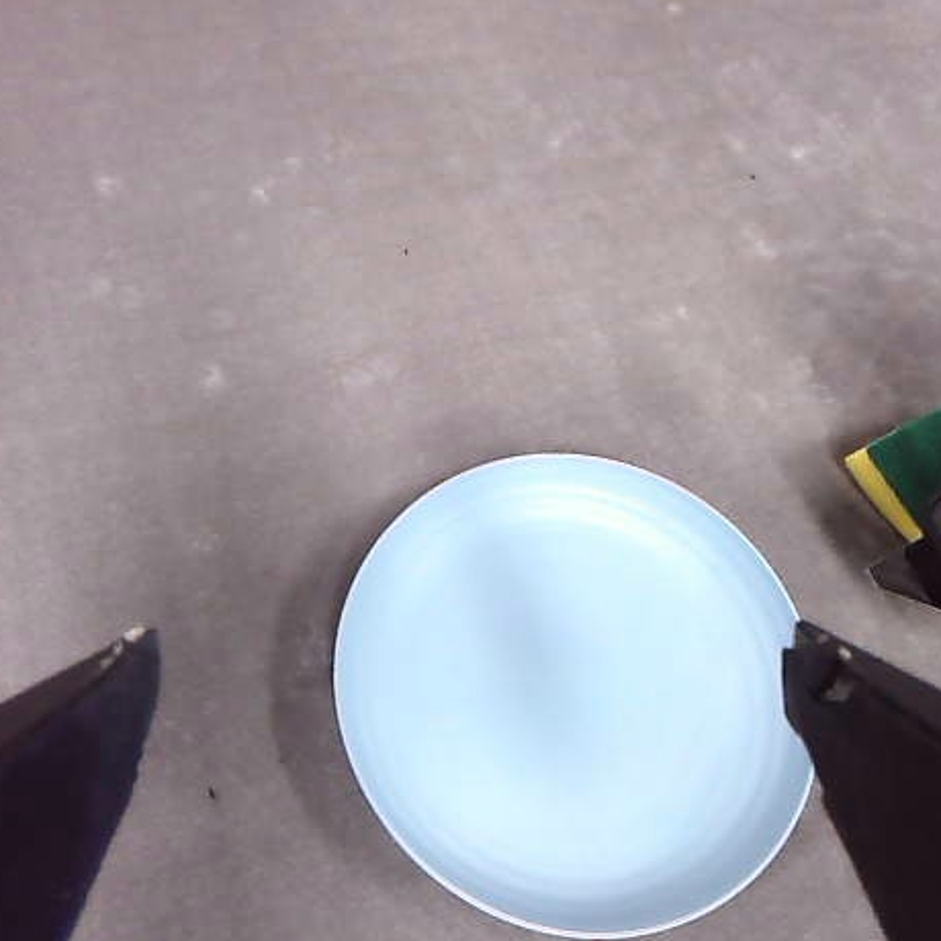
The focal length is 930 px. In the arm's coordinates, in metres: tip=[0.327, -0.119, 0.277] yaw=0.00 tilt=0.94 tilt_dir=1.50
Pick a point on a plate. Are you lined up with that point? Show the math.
Plate: at (575, 694)
Where the gripper would land if lowered vertically: (411, 922)
Error right in the picture ≈ 0.068 m
Error up in the picture ≈ 0.089 m
Picture right, in the arm's axes = (cos(yaw), sin(yaw)) = (cos(0.00), sin(0.00)) = (1.000, 0.000)
Picture up, in the arm's axes = (-sin(yaw), cos(yaw)) = (0.000, 1.000)
Move = error right × picture right + error up × picture up = 0.068 × (1.000, 0.000) + 0.089 × (0.000, 1.000) = (0.068, 0.089) m
Goal = tip + move = (0.327, -0.119) + (0.068, 0.089) = (0.395, -0.030) m
Length of the move = √(0.068² + 0.089²) = 0.112 m
Lined up (within 0.02 m)? 0.112 ≥ 0.02, so no
